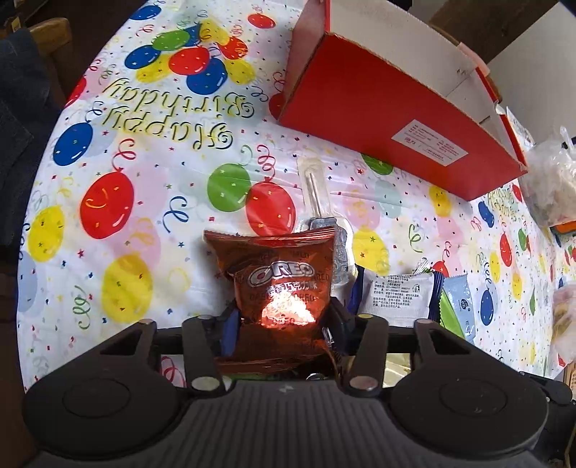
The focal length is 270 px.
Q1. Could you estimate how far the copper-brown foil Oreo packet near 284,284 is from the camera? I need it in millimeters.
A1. ~142 mm

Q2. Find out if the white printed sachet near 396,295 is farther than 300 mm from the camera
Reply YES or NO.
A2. NO

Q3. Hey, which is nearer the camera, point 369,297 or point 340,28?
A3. Point 369,297

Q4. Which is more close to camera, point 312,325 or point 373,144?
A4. Point 312,325

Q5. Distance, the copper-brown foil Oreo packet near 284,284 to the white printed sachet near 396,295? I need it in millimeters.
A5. ~101 mm

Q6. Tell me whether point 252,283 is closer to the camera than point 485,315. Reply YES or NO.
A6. YES

